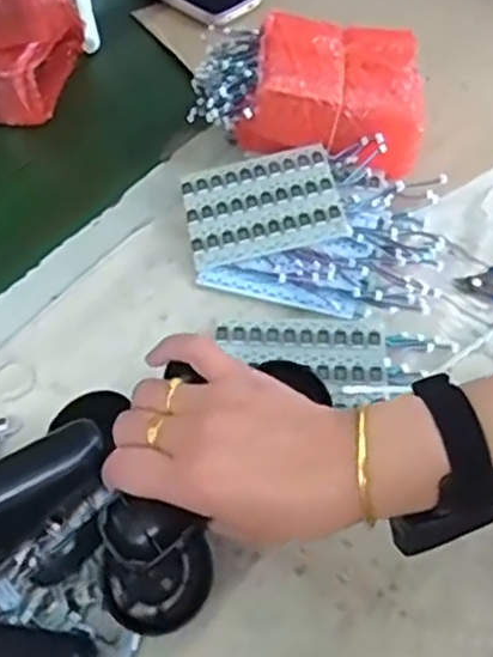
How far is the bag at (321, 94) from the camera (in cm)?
66.9
